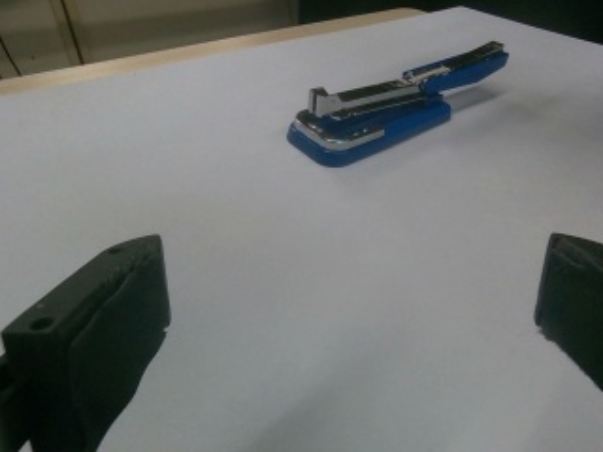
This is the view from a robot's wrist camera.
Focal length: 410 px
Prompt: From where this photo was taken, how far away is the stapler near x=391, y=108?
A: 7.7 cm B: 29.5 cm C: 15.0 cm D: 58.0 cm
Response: B

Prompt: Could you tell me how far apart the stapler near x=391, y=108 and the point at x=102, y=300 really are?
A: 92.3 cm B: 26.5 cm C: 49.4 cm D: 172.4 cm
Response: B

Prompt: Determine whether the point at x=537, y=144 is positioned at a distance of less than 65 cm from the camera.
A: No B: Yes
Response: B

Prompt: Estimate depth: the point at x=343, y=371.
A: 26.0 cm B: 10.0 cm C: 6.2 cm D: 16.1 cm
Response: D

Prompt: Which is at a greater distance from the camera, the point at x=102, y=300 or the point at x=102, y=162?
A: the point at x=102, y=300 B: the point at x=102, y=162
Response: B

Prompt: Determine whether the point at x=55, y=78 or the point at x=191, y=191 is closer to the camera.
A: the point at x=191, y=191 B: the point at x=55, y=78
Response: A

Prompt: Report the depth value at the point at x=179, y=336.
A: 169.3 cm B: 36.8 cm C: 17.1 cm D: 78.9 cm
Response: C

